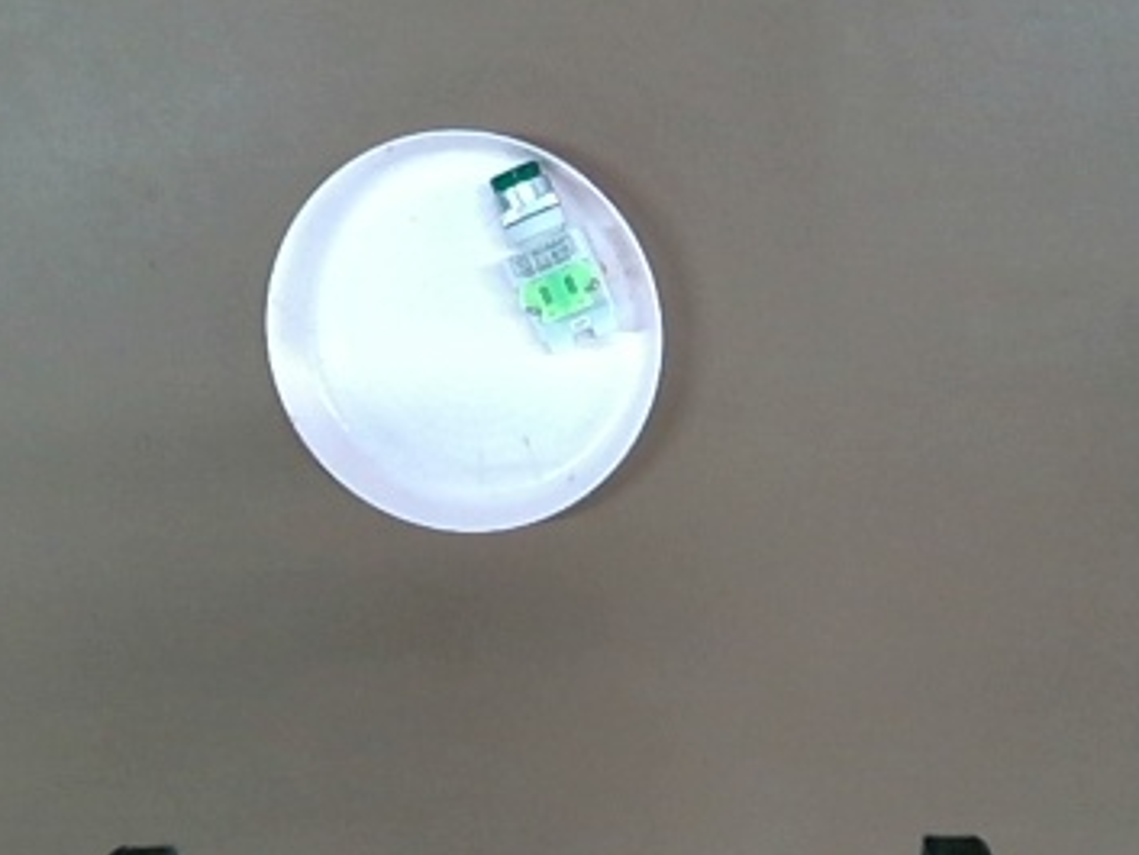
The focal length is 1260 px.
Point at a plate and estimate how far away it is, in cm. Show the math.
Position in the image: (417, 379)
Edge pixels: (463, 130), (463, 530)
Apparent span = 530 - 130 = 400 px
Physical span ≈ 18.6 cm
Distance from the camera = focal length × physical span / apparent span = 1260 × 18.6 / 400 = 58.6 cm
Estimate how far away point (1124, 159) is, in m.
0.54
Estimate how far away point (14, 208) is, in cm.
60.3
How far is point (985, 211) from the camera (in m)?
0.55
